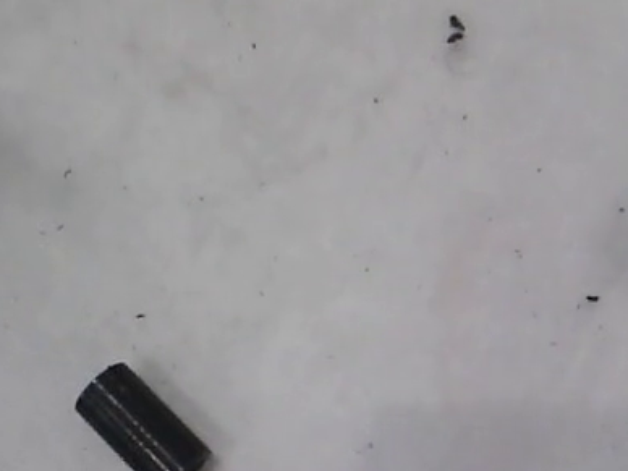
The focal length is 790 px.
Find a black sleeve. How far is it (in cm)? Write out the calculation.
Location: (143, 432)
Edge pixels: (116, 454), (165, 407)
Span in the image = sqrt((165 - 116)^2 + (454 - 407)^2) = 68 px
True span ≈ 1.7 cm
Depth = focal length * true span / span in the image = 790 * 1.7 / 68 = 19.8 cm
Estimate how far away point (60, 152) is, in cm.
22.4
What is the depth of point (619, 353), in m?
0.200
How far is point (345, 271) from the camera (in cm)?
21.1
